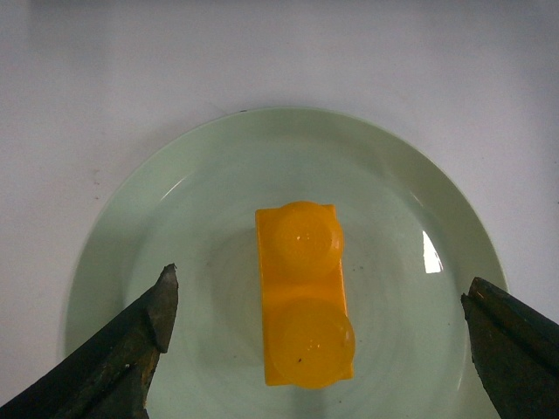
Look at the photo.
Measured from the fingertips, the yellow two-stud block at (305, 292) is 0.5 centimetres away.
